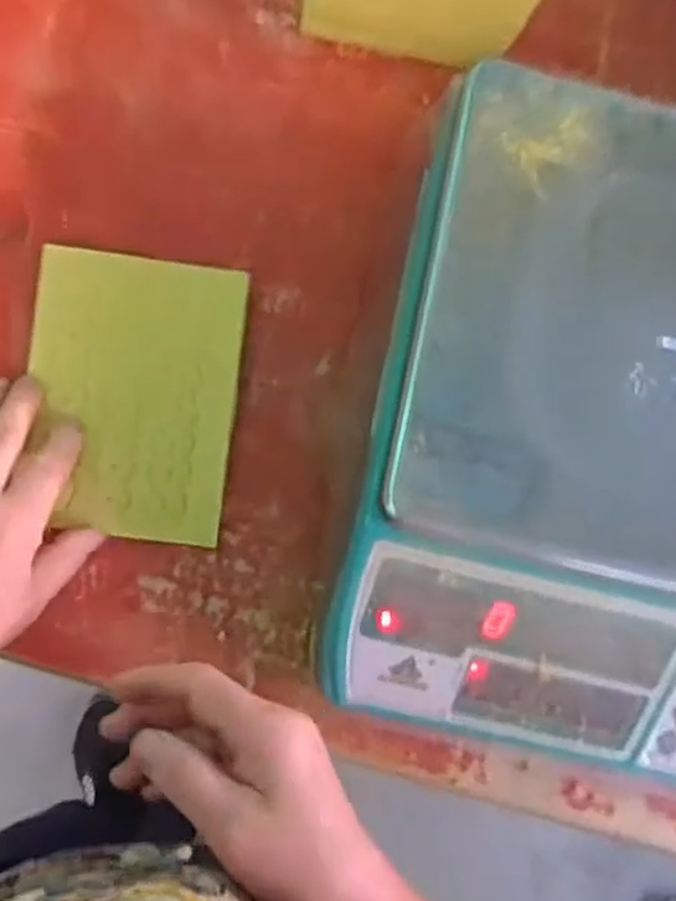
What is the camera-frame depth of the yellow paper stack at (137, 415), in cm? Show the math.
Edges: (149, 258), (115, 539)
Actual size across the line of sight ≈ 15.6 cm
Size in the image = √((149 - 115)² + (539 - 258)²) = 283 px
Focal length ≈ 820 px
Distance = focal length · actual size / size in the image = 820 · 15.6 / 283 = 45.2 cm
